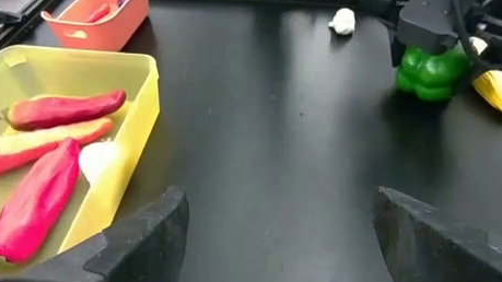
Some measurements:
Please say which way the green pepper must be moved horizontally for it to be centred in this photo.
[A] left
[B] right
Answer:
A
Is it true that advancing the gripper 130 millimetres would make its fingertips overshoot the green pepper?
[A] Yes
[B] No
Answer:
B
